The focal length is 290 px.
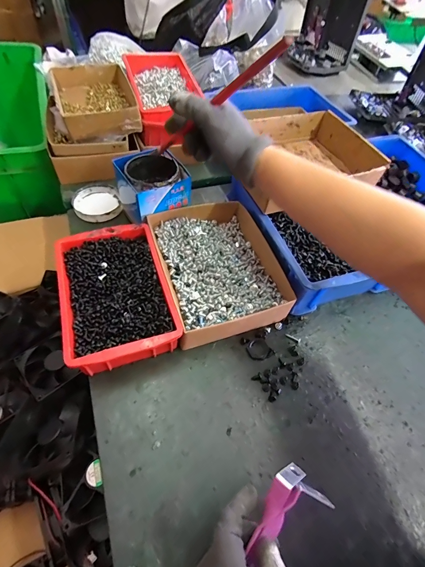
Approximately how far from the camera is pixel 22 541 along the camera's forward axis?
0.43 metres

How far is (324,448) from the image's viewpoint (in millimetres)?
341

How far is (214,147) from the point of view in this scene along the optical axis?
0.32 m

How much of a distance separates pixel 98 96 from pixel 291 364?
0.62 meters

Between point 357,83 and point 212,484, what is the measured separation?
1273 millimetres

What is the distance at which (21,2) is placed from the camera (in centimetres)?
184.0

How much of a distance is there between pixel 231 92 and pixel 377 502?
0.46m

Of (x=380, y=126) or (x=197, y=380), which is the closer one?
(x=197, y=380)

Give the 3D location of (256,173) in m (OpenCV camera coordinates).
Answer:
(0.049, -0.121, 0.320)

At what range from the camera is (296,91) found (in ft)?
2.38

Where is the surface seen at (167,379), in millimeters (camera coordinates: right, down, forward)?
(-57, 122, 367)

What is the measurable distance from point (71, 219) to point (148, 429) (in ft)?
1.24

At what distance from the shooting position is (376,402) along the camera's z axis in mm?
378

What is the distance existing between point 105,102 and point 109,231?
1.018 feet

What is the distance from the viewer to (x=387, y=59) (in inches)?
40.89

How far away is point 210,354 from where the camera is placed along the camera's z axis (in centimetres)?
39.2

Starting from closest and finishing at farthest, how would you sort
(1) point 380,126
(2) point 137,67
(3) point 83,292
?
1. (3) point 83,292
2. (2) point 137,67
3. (1) point 380,126

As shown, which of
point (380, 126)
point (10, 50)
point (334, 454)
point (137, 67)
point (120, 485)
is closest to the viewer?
point (120, 485)

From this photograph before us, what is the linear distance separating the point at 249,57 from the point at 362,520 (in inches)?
39.66

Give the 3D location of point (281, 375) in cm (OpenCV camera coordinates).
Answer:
(9.2, 12.2, 38.5)

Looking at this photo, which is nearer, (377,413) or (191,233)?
(377,413)

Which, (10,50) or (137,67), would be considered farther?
(10,50)

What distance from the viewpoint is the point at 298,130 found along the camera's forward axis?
1.794 ft
